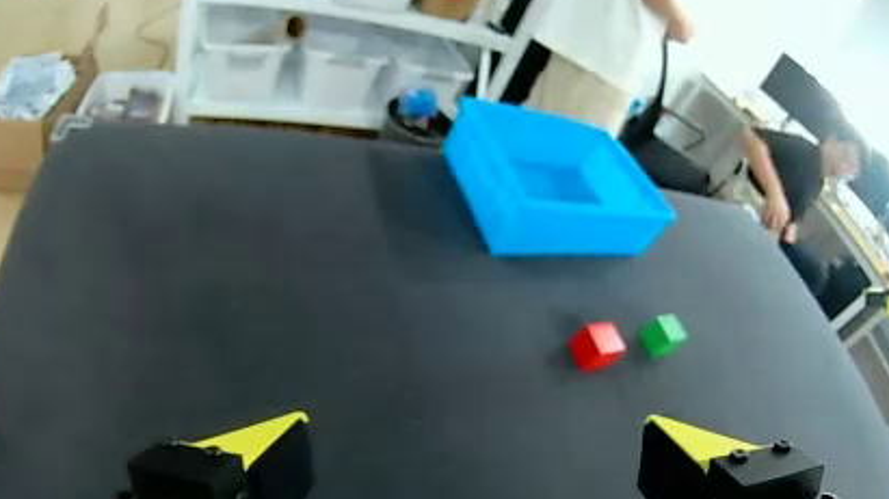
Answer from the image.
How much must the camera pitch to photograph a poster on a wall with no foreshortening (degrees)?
42
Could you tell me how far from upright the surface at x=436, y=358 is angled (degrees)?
90
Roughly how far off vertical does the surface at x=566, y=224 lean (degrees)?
4
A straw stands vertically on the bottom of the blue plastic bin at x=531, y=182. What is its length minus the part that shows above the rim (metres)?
0.07
